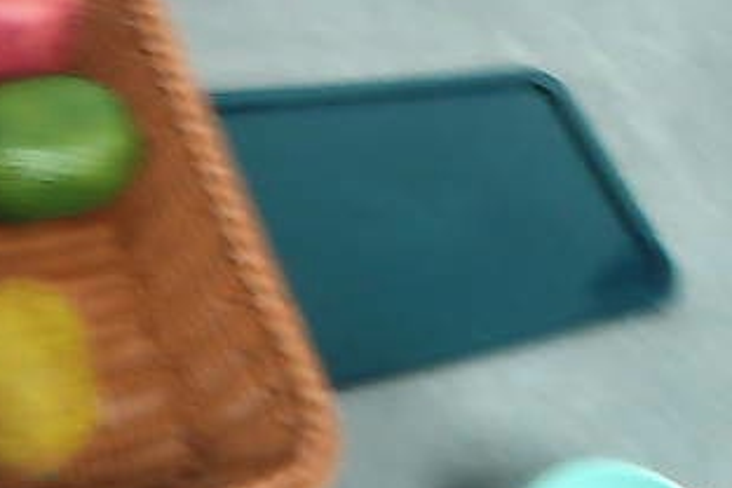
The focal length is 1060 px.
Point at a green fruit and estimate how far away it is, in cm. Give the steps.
Location: (26, 151)
Edge pixels: (18, 79), (37, 217)
Size in pixels = sqrt((37 - 18)**2 + (217 - 79)**2) = 139 px
Real size ~ 5.2 cm
Depth = focal length * real size / size in pixels = 1060 * 5.2 / 139 = 39.7 cm
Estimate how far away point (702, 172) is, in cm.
63.3
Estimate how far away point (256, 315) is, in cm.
39.0
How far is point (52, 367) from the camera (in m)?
0.350
